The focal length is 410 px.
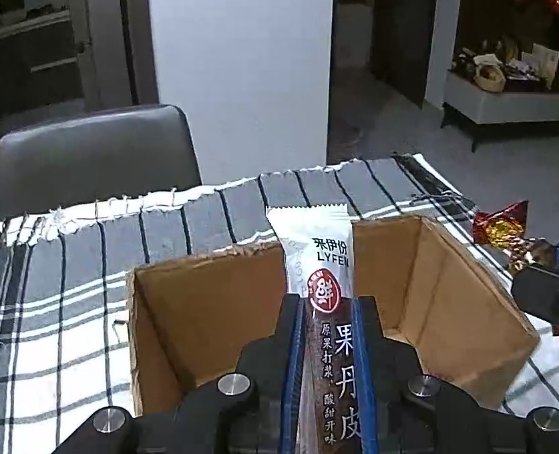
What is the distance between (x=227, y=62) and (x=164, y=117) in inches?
28.36

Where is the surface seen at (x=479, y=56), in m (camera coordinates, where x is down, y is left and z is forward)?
(-0.991, -1.146, 2.034)

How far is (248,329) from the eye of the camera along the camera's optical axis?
1.107 ft

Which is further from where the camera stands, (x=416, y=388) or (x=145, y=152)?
(x=145, y=152)

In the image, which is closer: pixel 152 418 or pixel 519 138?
pixel 152 418

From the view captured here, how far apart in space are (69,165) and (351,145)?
1718mm

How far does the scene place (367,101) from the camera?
9.192 feet

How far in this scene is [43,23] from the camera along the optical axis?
2501 mm

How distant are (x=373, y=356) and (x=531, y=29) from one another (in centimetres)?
286.3

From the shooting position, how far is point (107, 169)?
0.636 m

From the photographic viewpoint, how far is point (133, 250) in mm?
523

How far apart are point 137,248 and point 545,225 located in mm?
1820

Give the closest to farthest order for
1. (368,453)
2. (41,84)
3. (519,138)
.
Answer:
(368,453) → (519,138) → (41,84)

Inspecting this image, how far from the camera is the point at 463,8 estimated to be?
203.2 centimetres

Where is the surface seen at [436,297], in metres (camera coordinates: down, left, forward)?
(0.060, -0.130, 0.322)

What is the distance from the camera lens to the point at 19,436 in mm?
305

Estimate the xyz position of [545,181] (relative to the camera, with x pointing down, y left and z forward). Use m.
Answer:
(-0.240, -1.481, 1.949)

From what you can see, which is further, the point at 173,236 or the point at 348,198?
the point at 348,198

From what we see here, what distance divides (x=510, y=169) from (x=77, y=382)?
7.597 ft

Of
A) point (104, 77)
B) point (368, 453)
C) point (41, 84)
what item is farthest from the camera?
point (41, 84)

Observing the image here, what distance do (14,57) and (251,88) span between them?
2542mm

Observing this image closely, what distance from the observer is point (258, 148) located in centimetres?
149.4

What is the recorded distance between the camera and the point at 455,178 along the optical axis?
6.514ft
